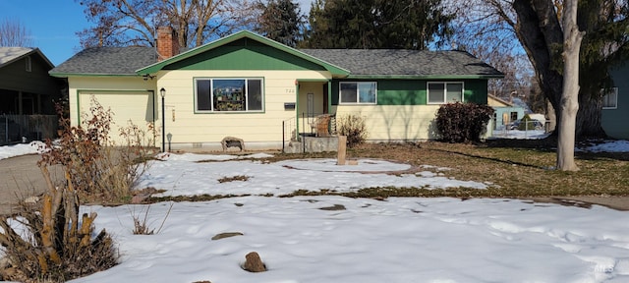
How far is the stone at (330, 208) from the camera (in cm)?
569.5
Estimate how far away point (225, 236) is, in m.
4.18
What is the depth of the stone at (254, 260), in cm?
329.5
